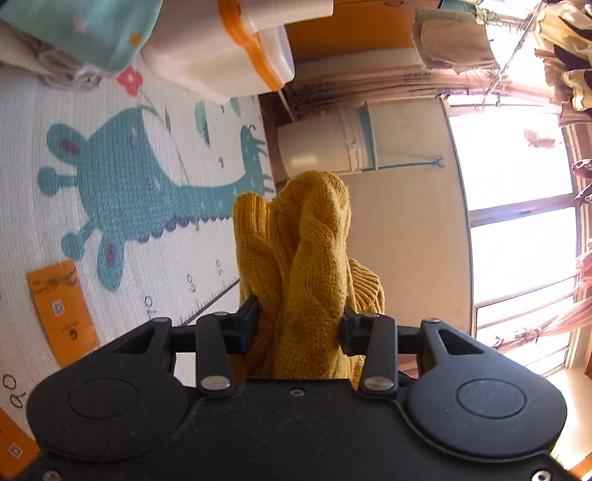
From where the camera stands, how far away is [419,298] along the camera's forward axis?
159.1cm

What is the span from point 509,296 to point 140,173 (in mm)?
2244

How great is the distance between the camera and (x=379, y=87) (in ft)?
4.316

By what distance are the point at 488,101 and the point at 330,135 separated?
1190 millimetres

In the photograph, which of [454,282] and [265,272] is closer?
[265,272]

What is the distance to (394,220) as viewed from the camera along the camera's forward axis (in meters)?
1.553

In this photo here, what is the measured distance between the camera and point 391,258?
5.207ft

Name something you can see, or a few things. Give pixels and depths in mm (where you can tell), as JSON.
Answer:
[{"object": "bright window", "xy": [518, 207]}, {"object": "thick knitted sweater", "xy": [296, 266]}, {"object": "soft play mat", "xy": [122, 237], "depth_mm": 266}, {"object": "teal giraffe", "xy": [122, 185], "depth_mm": 273}]

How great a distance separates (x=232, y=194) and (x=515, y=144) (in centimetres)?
198.1

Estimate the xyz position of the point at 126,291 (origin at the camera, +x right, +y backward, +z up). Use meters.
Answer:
(-0.188, -0.259, -0.058)

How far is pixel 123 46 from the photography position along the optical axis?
0.134 meters

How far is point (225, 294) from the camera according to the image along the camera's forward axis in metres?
0.497

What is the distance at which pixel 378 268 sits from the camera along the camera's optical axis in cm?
160.8

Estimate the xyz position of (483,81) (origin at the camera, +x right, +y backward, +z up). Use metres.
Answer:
(1.151, -1.211, 0.978)

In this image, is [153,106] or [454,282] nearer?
[153,106]

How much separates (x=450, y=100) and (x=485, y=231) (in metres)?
0.904

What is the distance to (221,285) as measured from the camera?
48.9 cm
